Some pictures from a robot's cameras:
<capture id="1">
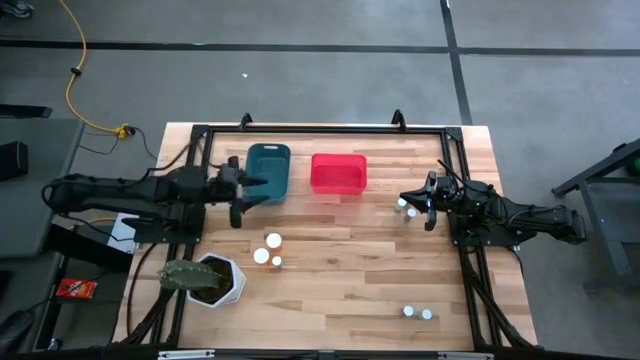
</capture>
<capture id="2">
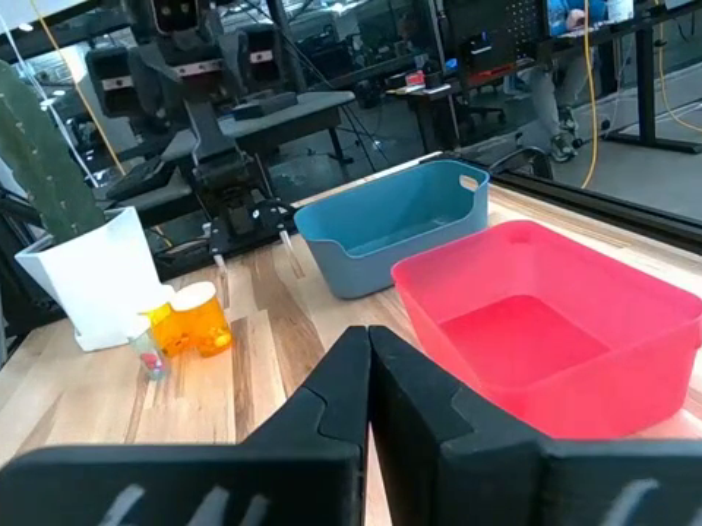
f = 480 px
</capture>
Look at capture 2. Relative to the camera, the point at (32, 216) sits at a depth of 0.645 m.
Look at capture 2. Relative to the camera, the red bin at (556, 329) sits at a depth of 0.373 m.
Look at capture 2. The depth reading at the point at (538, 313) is 0.399 m.
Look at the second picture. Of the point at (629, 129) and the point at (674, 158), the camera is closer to the point at (674, 158).
